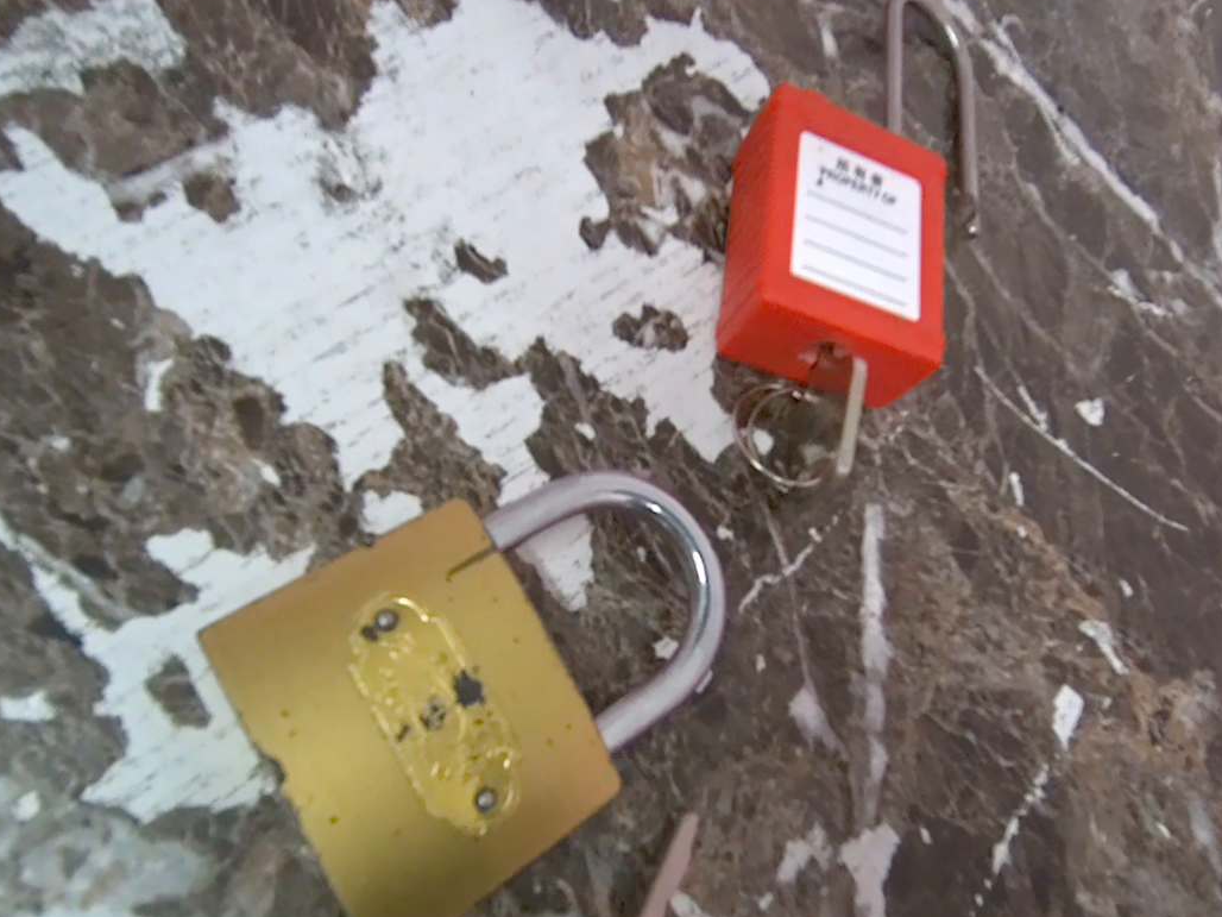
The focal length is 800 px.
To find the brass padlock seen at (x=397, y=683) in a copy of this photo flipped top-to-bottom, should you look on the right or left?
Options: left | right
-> left
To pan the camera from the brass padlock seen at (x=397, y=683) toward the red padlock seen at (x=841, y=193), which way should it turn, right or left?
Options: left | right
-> right
